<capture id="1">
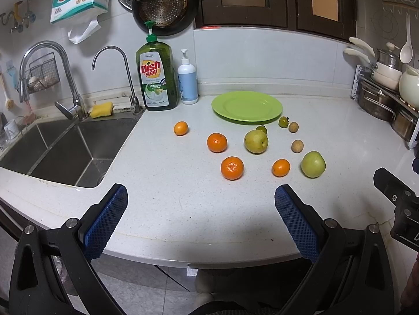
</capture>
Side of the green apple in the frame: right.
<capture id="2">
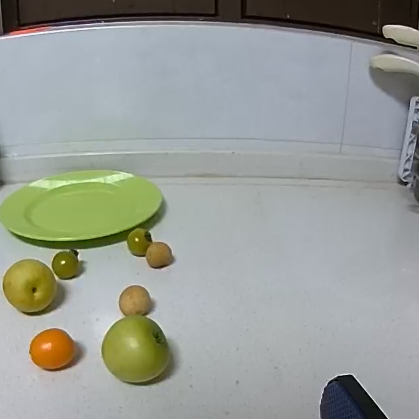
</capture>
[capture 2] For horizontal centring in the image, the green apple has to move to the right.
